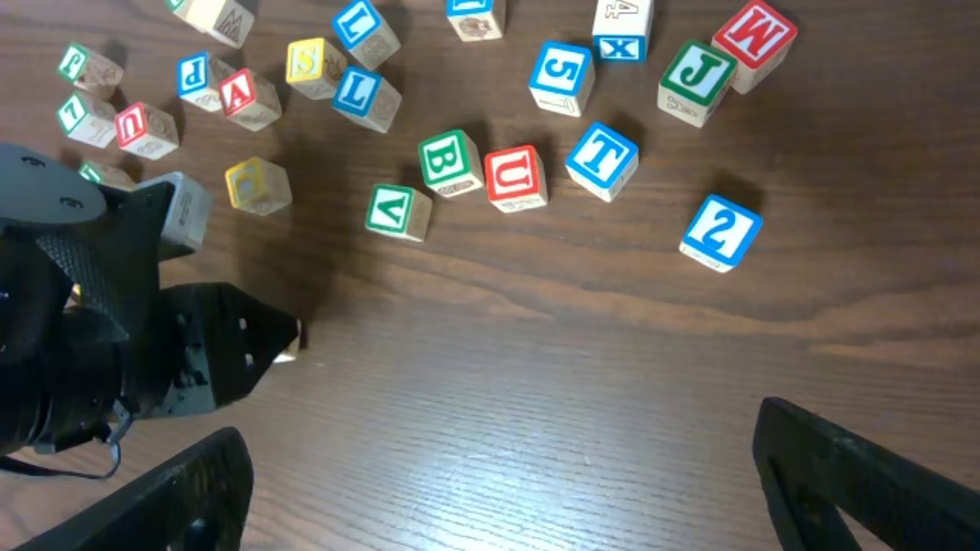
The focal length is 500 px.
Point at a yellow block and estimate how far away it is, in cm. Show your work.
Location: (303, 63)
Opposite edges: (306, 40), (306, 80)
Span in pixels = 80 − 40 = 40 px
True span ≈ 2.9 cm
Depth = focal length × true span ÷ span in pixels = 500 × 2.9 ÷ 40 = 36.2 cm
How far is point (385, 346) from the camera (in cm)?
33.7
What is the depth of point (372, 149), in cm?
35.5
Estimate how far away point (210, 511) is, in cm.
8.3
